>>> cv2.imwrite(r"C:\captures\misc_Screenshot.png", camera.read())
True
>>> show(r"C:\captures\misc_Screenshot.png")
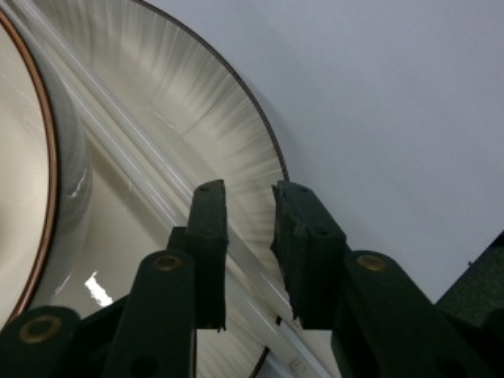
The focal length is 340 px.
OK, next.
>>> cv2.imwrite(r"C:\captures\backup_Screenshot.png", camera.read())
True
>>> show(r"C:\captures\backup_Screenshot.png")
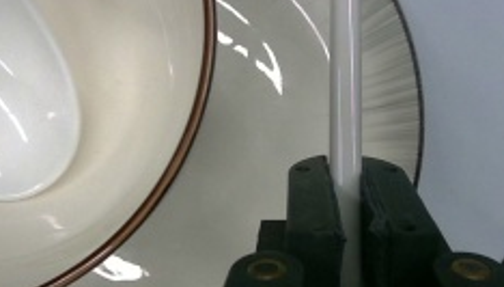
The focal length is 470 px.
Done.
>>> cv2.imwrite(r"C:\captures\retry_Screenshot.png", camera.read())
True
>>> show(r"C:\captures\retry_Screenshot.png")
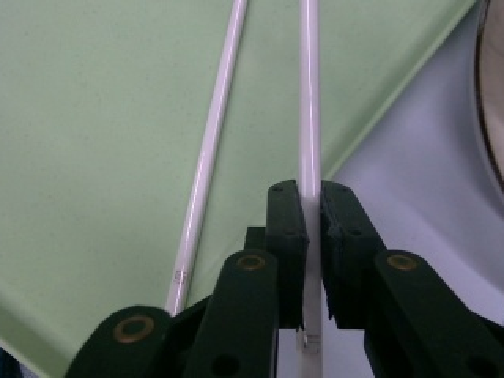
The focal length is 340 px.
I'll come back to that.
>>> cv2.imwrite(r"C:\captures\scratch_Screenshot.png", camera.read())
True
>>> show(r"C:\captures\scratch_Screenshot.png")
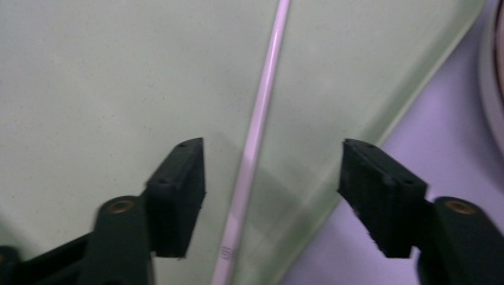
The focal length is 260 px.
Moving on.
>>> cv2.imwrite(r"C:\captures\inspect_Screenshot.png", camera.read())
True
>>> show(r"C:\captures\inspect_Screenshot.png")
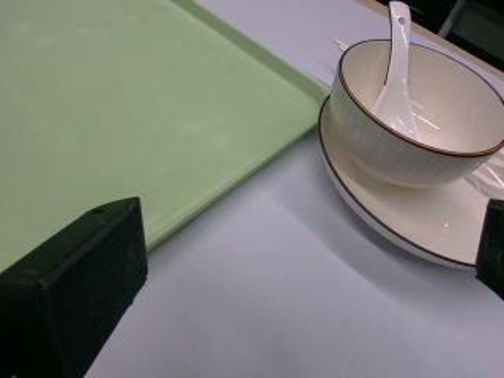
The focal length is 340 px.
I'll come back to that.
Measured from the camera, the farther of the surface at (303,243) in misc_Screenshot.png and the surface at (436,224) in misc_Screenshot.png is the surface at (436,224) in misc_Screenshot.png.
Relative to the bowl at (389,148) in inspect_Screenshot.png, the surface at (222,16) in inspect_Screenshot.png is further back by 18.1 centimetres.
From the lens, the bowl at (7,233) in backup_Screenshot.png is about 13.7 centimetres away.
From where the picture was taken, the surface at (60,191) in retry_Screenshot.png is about 15.3 centimetres away.
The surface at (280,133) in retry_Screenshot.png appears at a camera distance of 14.5 centimetres.
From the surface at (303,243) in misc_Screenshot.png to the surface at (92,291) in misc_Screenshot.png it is 9.3 centimetres.
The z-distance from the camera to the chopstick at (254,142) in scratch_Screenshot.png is 12.7 centimetres.
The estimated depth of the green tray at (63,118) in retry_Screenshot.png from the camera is 15.3 centimetres.
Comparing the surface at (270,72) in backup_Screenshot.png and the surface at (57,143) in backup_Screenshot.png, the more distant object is the surface at (270,72) in backup_Screenshot.png.
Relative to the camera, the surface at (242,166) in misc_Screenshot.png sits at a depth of 12.7 centimetres.
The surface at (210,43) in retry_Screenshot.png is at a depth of 14.8 centimetres.
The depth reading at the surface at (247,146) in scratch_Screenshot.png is 12.7 centimetres.
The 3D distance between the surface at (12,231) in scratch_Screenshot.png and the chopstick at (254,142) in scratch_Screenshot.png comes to 12.2 centimetres.
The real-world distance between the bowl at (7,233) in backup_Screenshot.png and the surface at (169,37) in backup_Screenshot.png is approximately 7.1 centimetres.
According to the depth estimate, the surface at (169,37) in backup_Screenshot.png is 13.6 centimetres from the camera.
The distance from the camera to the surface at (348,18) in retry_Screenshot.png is 14.3 centimetres.
